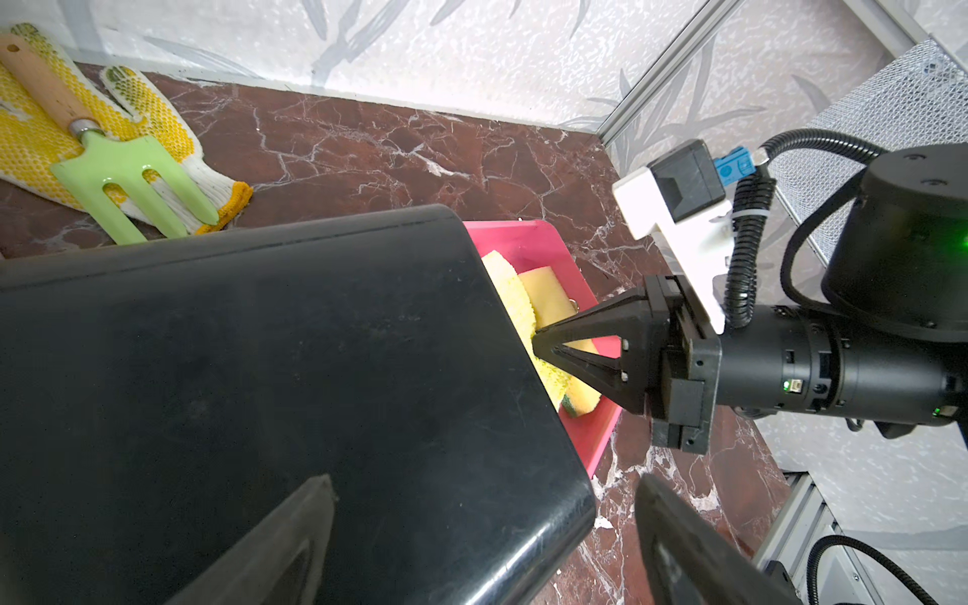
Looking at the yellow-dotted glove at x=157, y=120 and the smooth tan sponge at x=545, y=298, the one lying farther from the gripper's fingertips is the yellow-dotted glove.
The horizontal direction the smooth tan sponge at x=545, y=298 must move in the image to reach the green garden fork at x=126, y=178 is left.
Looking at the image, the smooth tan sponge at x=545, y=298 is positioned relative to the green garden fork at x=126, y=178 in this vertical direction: down.
